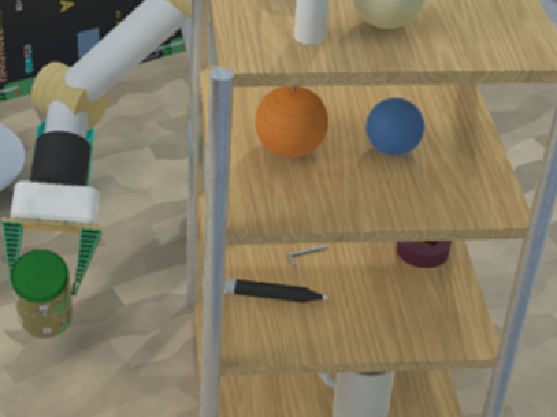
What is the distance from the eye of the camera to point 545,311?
1.649 metres

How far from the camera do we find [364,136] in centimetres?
129.4

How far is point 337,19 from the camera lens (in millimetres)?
1124

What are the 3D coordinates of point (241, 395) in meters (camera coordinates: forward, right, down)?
(1.479, -0.045, 0.226)

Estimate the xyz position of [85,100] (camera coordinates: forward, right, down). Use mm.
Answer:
(1527, -241, -135)

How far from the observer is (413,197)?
121.7 centimetres

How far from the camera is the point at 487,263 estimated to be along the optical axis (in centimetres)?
171.9

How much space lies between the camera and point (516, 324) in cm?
125.8

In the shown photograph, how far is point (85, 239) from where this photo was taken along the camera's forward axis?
146.4 centimetres

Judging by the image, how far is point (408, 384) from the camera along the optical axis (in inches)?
59.47
